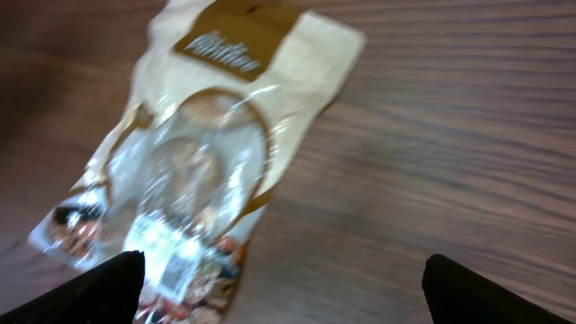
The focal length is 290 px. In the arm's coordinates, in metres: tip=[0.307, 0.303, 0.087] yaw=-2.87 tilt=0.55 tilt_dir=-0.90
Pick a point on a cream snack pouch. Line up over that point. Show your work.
Cream snack pouch: at (243, 67)
Where the gripper would land: (320, 226)
Error right in the picture ≈ -0.045 m
Error up in the picture ≈ 0.099 m
Picture right, in the arm's axes = (cos(yaw), sin(yaw)) = (cos(-2.87), sin(-2.87)) = (-0.963, -0.268)
Picture up, in the arm's axes = (-sin(yaw), cos(yaw)) = (0.268, -0.963)
Move = error right × picture right + error up × picture up = -0.045 × (-0.963, -0.268) + 0.099 × (0.268, -0.963) = (0.070, -0.083) m
Goal = tip + move = (0.307, 0.303) + (0.070, -0.083) = (0.377, 0.220) m
Distance to move = √(0.070² + (-0.083)²) = 0.109 m
Lined up before the move (within 0.02 m)? 0.109 ≥ 0.02, so no
